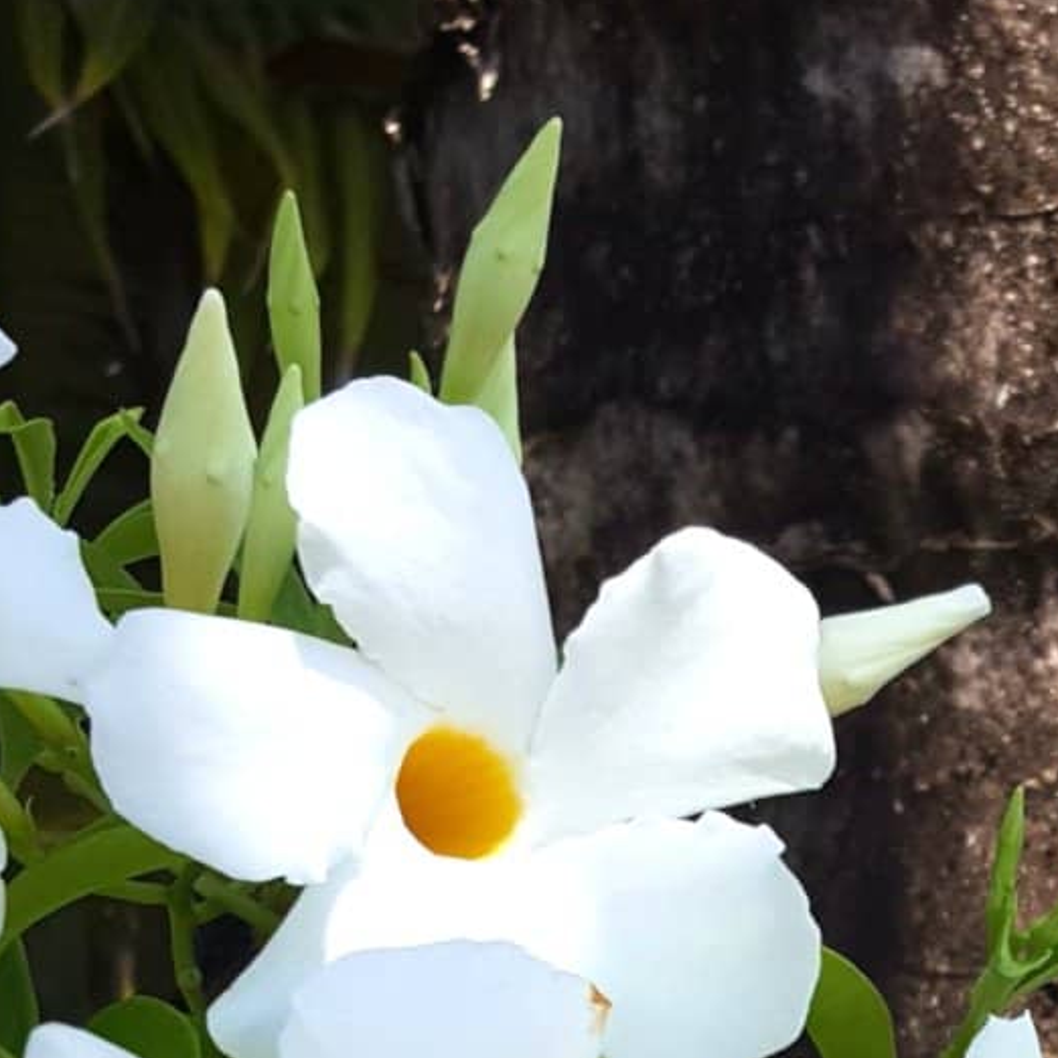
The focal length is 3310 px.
What width must the gripper clear to close on the narrow pointed bud @ 203,461? Tell me briefly.
Close to 1.2 centimetres.
Checking: how far is the narrow pointed bud @ 203,461 from my camera right now? Tell me briefly.
Approximately 38.3 centimetres.
What does the narrow pointed bud @ 203,461 measure lengthwise? Tell me briefly.
That's around 3.7 centimetres.
